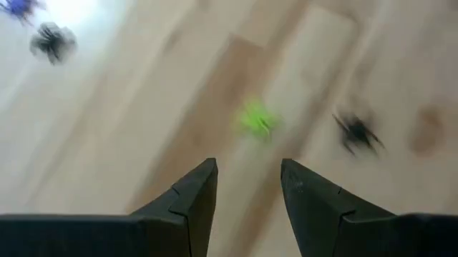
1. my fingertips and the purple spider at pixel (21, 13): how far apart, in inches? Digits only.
9.6
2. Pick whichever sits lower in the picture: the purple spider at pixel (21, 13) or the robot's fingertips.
the robot's fingertips
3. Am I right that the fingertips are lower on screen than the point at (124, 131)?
yes
